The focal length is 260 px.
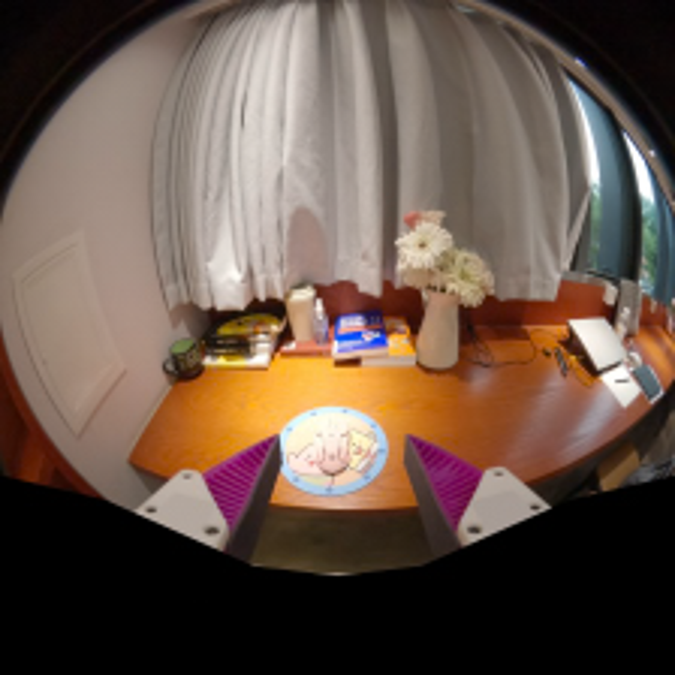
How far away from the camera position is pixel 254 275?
617mm

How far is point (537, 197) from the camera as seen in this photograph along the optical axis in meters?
0.505

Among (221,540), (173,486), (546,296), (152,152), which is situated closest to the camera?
(221,540)

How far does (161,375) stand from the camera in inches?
24.39

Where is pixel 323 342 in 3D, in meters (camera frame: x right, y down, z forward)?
(-0.041, 0.015, 0.756)

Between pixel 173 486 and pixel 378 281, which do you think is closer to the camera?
pixel 173 486

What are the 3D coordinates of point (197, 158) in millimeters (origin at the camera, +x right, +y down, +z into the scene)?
(-336, -426, 448)

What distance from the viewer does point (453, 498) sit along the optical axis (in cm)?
8.3

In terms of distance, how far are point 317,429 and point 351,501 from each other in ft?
0.585

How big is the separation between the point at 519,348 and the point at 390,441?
56.1 cm

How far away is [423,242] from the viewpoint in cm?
50.6

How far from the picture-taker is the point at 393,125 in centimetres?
50.3

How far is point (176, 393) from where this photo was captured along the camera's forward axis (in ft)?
2.086

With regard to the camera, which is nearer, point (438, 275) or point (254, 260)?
point (438, 275)

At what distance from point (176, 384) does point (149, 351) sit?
14.5 centimetres

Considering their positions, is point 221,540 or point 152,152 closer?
point 221,540

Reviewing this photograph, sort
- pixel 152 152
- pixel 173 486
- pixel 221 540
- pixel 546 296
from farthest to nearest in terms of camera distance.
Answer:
pixel 546 296 → pixel 152 152 → pixel 173 486 → pixel 221 540

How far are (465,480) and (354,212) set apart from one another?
2.292 ft

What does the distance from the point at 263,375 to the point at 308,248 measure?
1.176 feet

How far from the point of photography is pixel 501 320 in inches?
32.47

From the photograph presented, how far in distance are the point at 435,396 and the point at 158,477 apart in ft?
2.213

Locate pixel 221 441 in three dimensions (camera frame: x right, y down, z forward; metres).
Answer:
(-0.253, 0.228, 0.501)

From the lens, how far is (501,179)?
19.17 inches
